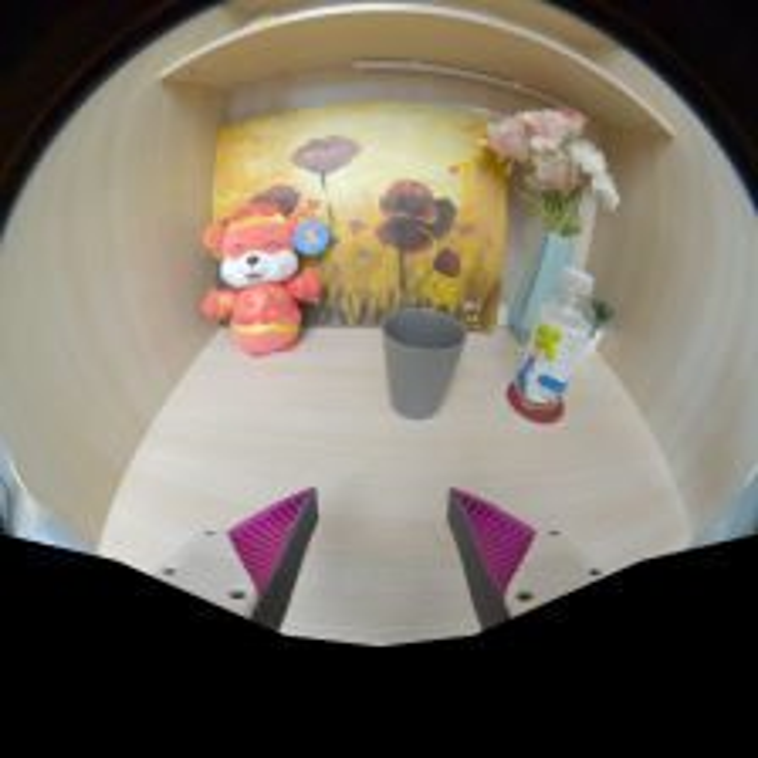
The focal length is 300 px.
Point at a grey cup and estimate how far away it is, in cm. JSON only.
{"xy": [431, 357], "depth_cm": 26.7}
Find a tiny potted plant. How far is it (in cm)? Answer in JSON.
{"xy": [600, 313], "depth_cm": 42.3}
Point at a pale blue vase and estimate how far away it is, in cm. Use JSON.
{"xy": [539, 279], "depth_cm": 38.9}
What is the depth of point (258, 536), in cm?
10.1
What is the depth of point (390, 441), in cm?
31.4
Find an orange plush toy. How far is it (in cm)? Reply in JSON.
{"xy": [255, 241], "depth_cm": 34.0}
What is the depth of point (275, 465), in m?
0.284
